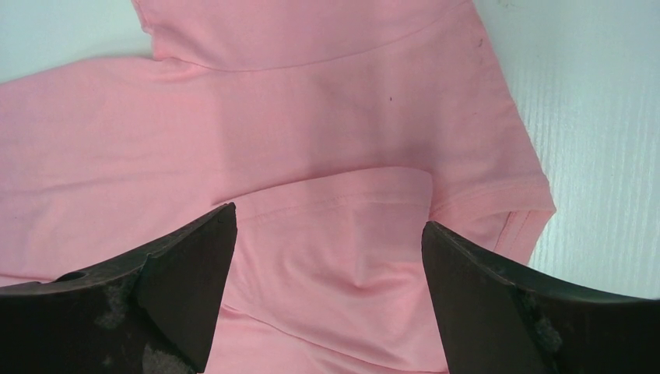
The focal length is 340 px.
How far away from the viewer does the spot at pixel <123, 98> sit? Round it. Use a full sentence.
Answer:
The range from the camera to the spot at pixel <123, 98> is 27 cm.
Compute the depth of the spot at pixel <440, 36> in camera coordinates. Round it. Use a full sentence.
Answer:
As far as I can tell, the spot at pixel <440, 36> is 20 cm from the camera.
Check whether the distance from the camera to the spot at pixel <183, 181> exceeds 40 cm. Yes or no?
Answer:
no
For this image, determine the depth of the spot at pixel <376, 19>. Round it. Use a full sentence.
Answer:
The spot at pixel <376, 19> lies at roughly 21 cm from the camera.
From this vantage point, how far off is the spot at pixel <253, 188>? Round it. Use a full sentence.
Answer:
The estimated depth of the spot at pixel <253, 188> from the camera is 25 cm.
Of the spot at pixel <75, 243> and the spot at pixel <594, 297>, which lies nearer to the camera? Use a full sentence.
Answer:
Comparing how far the spot at pixel <75, 243> and the spot at pixel <594, 297> are from the camera, the nearer is the spot at pixel <594, 297>.
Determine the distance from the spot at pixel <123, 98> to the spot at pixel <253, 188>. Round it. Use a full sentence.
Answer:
From the spot at pixel <123, 98> to the spot at pixel <253, 188> it is 13 cm.
